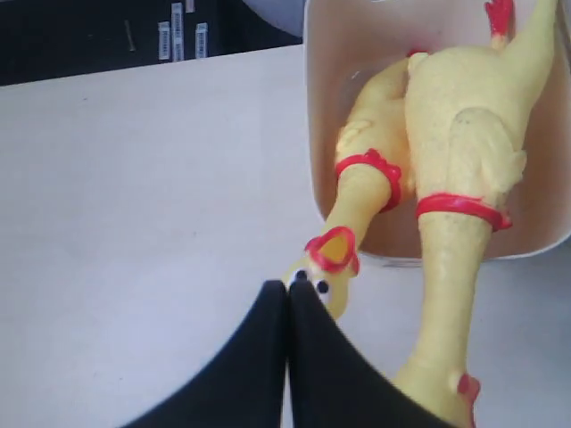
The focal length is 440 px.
(1) farther from camera: the surface at (528, 223) than the surface at (478, 127)?
A) Yes
B) No
Solution: A
(2) Is the surface at (407, 63) in front of the surface at (312, 99), as seen from the camera?
A) Yes
B) No
Solution: B
(3) Guess how far the surface at (111, 229) is from the lens.
A) 85.5 centimeters
B) 154.1 centimeters
C) 47.4 centimeters
Solution: C
(4) Tell me: the surface at (53, 126) or the surface at (363, 366), which is nearer the camera?
A) the surface at (53, 126)
B) the surface at (363, 366)
Solution: B
